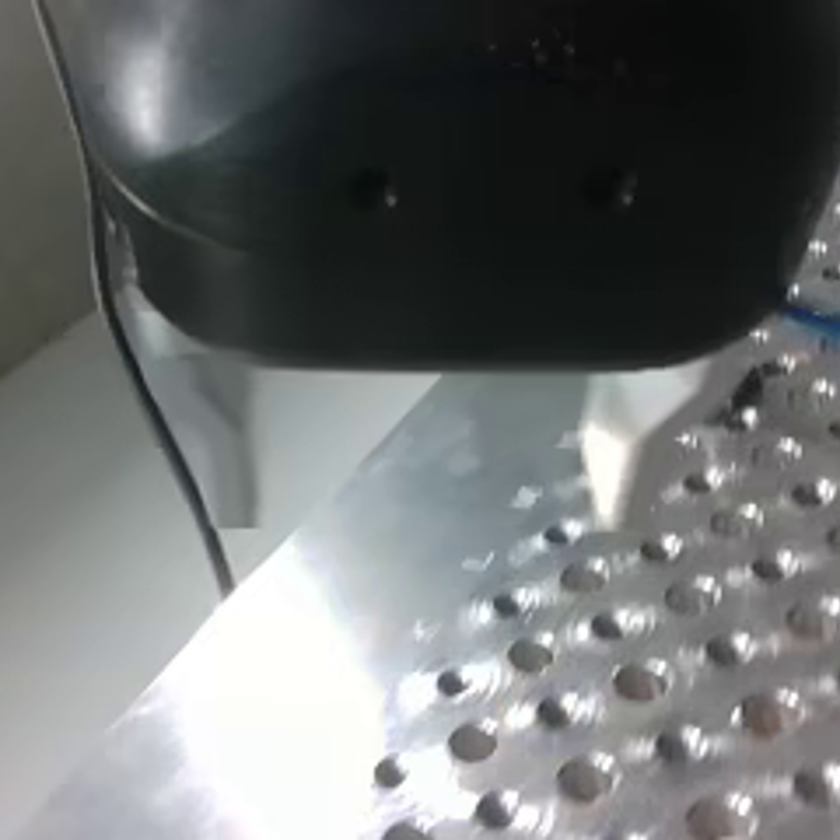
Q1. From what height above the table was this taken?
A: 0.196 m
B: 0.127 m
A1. B

